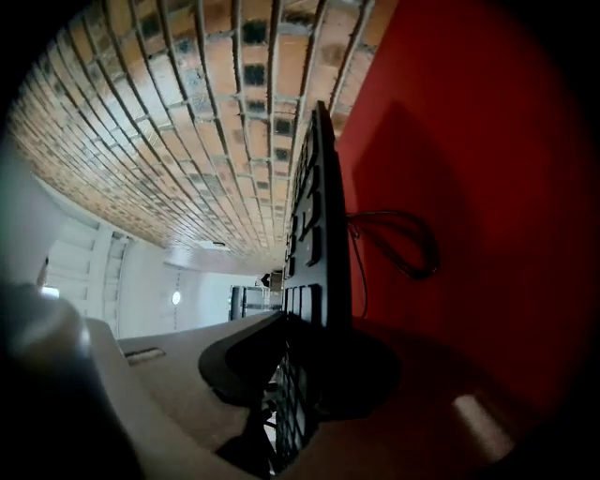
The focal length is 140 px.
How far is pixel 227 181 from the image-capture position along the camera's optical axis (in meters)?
0.436

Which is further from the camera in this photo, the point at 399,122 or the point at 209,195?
the point at 209,195

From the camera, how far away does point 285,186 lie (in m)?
0.469

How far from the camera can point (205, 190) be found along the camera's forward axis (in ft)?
1.559

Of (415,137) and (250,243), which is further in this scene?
(250,243)

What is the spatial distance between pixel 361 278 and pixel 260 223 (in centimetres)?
68.7

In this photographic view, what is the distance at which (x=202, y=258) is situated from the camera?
80.35 inches

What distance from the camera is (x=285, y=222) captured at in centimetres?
75.8

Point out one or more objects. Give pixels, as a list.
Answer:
- red table (487, 170)
- keyboard (316, 235)

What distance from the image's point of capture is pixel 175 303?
4.394m

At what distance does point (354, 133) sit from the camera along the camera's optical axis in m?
0.209

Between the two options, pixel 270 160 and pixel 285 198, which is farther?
pixel 285 198

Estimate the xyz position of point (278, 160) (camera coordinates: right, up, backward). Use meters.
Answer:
(-0.063, 0.224, -0.363)

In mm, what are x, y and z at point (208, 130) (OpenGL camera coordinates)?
(-221, 263, -252)

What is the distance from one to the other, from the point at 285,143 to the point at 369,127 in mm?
216

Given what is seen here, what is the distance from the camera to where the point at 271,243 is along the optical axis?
1135mm

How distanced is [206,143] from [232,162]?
0.298 feet

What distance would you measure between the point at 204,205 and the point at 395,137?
0.721 m
